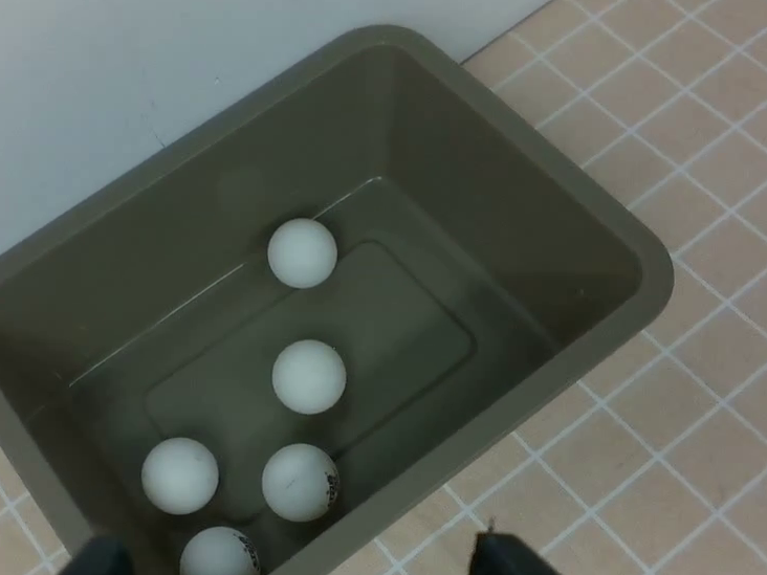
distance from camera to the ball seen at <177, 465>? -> 18.8 inches
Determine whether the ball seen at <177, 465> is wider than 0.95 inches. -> Yes
